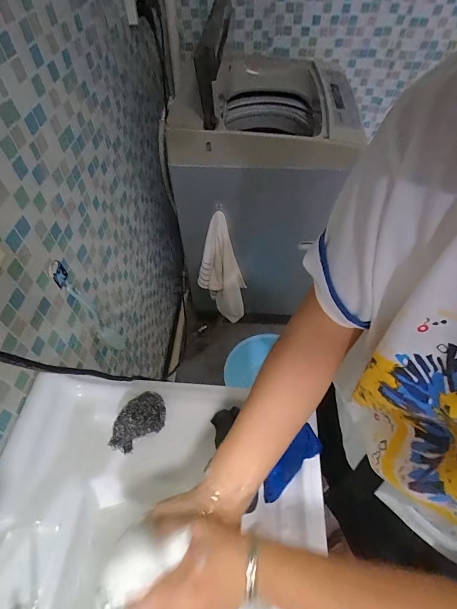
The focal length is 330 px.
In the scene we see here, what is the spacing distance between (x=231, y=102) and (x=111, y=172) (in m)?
0.595

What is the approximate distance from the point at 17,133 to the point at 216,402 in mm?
515

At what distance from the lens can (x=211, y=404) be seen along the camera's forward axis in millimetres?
544

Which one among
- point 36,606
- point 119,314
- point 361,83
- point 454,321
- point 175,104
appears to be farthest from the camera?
point 361,83

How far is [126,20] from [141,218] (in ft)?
1.590

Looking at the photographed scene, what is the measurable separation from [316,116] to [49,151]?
3.299 ft

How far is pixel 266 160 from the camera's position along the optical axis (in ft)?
3.003

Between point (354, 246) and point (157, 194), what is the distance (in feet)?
3.345

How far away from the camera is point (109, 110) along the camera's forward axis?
0.791 meters

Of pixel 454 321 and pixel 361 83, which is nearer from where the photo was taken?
pixel 454 321

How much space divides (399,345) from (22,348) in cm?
52.1

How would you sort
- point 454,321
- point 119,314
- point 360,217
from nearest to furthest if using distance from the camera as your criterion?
point 454,321 → point 360,217 → point 119,314

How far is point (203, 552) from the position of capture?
11.24 inches

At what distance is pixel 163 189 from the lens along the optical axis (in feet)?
3.953

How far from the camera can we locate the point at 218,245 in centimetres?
111.5

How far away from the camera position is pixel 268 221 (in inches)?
42.92

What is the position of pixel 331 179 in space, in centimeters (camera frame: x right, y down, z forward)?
(33.2, -40.0, 104.5)

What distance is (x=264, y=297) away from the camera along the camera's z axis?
138.1 cm

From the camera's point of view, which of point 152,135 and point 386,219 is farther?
point 152,135

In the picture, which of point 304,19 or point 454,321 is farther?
point 304,19

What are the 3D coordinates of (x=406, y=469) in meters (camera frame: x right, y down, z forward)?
(0.174, 0.162, 0.320)

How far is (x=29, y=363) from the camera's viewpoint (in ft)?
0.858

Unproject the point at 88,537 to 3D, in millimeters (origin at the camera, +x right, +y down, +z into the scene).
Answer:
(-207, 345, 482)
